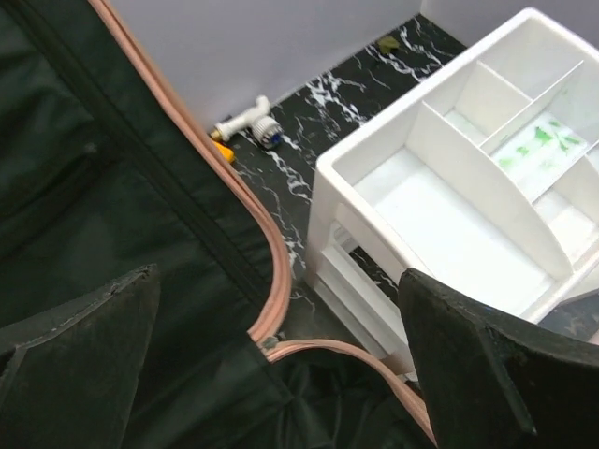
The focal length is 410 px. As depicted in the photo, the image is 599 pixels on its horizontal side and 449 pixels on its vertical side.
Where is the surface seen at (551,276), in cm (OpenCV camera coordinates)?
(18.0, 3.7, 29.3)

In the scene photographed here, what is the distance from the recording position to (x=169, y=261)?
1.171 ft

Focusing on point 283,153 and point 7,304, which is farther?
point 283,153

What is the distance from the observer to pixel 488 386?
0.280ft

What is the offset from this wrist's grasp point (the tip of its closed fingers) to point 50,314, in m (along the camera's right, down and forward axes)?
(-0.052, 0.003, -0.055)

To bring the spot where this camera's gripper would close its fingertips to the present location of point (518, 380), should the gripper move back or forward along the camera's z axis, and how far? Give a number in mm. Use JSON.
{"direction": "back", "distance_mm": 74}

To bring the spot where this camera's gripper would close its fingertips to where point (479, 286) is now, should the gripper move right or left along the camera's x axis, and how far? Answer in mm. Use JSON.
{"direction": "right", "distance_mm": 137}

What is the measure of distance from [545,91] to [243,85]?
38.8 cm

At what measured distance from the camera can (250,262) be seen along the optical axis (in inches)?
14.71

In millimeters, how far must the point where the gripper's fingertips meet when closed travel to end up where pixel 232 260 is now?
230

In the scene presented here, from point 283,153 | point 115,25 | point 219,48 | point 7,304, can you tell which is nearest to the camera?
point 115,25

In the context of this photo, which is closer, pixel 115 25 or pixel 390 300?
pixel 115 25

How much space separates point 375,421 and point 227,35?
46.5cm

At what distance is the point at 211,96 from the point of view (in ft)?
1.804

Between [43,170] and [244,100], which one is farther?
[244,100]

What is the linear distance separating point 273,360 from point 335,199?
17.1cm

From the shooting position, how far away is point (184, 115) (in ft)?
1.030

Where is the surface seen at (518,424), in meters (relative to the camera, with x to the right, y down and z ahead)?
(0.040, 0.037, 0.075)

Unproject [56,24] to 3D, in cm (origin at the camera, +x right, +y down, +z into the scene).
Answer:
(-17.7, -14.6, 28.6)

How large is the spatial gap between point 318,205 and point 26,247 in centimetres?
24.5

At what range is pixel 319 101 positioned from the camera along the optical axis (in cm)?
62.9

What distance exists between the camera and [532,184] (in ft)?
1.049

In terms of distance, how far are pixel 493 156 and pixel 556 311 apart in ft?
0.884

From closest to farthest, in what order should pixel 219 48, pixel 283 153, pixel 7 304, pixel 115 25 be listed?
pixel 115 25 → pixel 7 304 → pixel 219 48 → pixel 283 153

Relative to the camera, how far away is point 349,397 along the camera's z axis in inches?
16.83

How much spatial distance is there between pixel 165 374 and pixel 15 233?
6.84 inches

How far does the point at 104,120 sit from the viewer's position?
320mm
